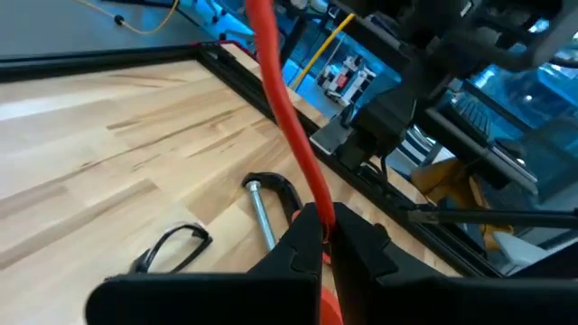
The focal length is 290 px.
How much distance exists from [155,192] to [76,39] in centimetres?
201.9

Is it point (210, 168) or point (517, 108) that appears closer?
point (210, 168)

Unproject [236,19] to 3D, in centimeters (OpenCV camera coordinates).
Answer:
(-61.3, -161.0, 320.5)

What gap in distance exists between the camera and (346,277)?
75 mm

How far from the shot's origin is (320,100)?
9.878 ft

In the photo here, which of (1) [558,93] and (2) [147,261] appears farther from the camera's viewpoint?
(1) [558,93]

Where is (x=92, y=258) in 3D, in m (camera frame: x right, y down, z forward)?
(-0.170, 0.079, 0.246)

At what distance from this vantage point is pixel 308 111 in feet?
2.179

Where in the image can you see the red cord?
(288,126)

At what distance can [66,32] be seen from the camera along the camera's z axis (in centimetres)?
175.5

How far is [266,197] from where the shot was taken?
0.407 metres

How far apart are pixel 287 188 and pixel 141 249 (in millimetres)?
207

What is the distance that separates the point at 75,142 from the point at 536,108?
3554mm

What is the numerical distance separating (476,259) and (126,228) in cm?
59.5

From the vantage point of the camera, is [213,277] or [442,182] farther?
[442,182]

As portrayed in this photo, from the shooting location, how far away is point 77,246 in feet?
0.808

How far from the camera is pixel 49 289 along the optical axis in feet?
0.714

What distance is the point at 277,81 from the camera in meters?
0.076
